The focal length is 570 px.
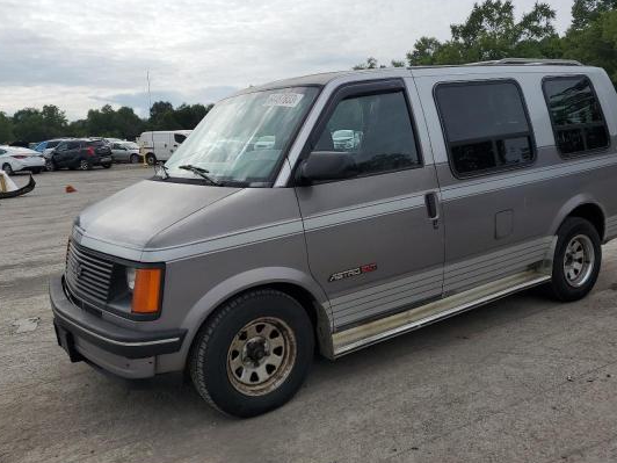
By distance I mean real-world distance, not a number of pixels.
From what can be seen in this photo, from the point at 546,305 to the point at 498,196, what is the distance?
1423 mm

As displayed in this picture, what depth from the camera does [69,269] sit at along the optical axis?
13.0 ft

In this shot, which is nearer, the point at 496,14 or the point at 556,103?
the point at 556,103

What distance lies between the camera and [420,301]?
4157mm

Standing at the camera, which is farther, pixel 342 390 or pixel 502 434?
pixel 342 390

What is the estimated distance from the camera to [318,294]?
11.9 ft

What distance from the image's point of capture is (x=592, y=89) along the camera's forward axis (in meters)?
5.38

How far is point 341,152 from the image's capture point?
355 centimetres

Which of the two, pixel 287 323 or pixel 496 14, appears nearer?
pixel 287 323

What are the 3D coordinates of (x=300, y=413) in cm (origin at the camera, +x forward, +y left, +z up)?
(355, 5, -113)

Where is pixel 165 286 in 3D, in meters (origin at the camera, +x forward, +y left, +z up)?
(3.13, 0.78, -0.30)

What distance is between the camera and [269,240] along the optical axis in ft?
11.2

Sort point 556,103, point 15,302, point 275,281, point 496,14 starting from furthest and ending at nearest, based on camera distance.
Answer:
point 496,14
point 15,302
point 556,103
point 275,281

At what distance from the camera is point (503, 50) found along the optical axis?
50.1m

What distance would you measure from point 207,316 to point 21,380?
6.37 ft

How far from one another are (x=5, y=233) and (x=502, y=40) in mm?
48536

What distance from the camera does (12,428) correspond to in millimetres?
3589

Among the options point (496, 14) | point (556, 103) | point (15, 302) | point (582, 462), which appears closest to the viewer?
point (582, 462)

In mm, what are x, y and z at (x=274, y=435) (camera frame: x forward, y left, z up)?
(3327, 198, -1186)

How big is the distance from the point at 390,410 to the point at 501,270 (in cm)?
176

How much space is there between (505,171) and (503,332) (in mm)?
1315

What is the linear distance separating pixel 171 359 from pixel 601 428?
243 cm

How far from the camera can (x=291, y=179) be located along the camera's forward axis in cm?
353
